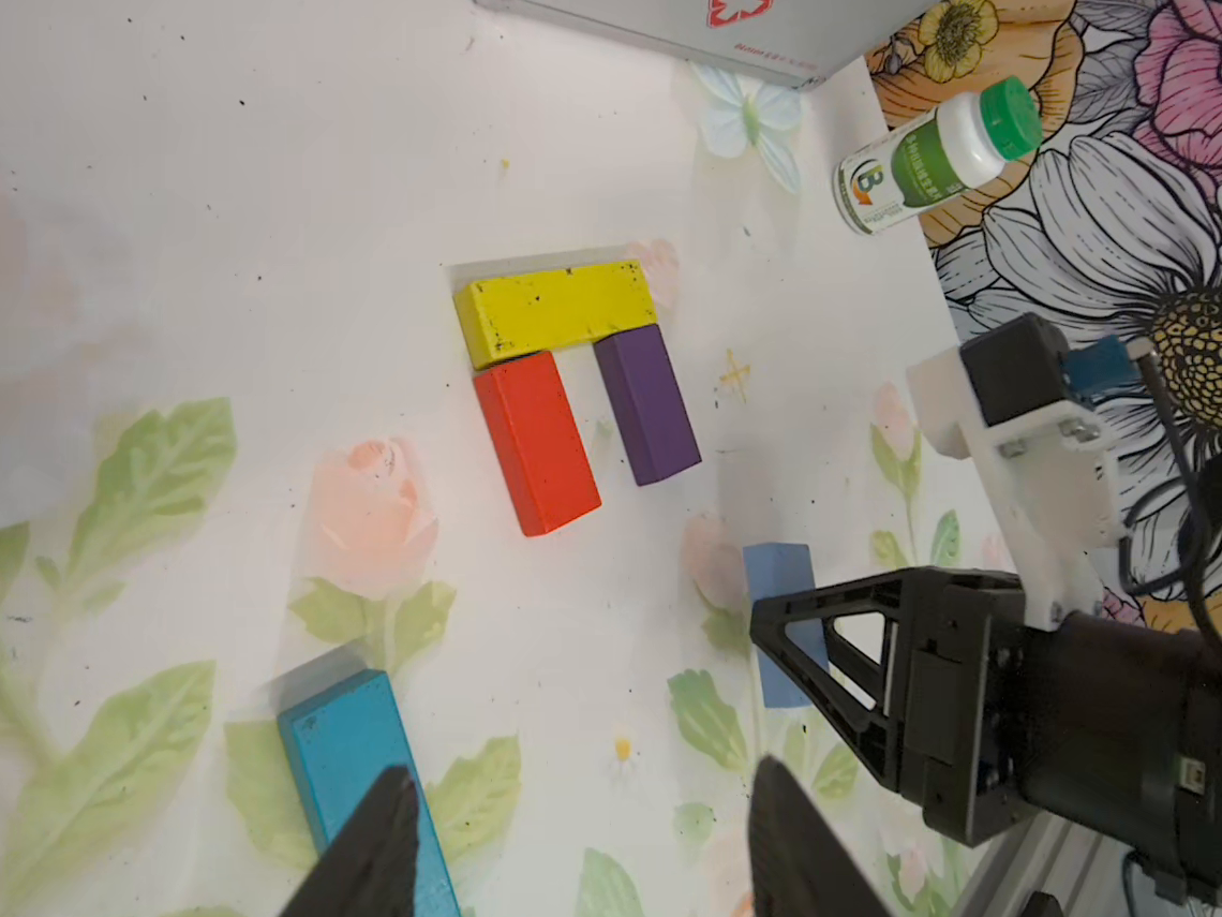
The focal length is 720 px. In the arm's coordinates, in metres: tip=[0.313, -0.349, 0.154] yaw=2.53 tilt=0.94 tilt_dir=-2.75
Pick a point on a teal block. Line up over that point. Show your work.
Teal block: pixel (354, 757)
Where the gripper would land: (300, 711)
Offset right in the picture: about 0.016 m
Offset up in the picture: about -0.012 m
Picture right, in the arm's axes = (cos(yaw), sin(yaw)) = (cos(2.53), sin(2.53)) = (-0.819, 0.574)
Picture up, in the arm's axes = (-sin(yaw), cos(yaw)) = (-0.574, -0.819)
Move = offset right * picture right + offset up * picture up = 0.016 * (-0.819, 0.574) + (-0.012) * (-0.574, -0.819) = (-0.006, 0.019) m
Goal = tip + move = (0.313, -0.349) + (-0.006, 0.019) = (0.307, -0.330) m
Distance to move = sqrt((-0.006)^2 + 0.019^2) = 0.01992 m
Lined up before the move (within 0.02 m)? 0.01992 < 0.02, so yes
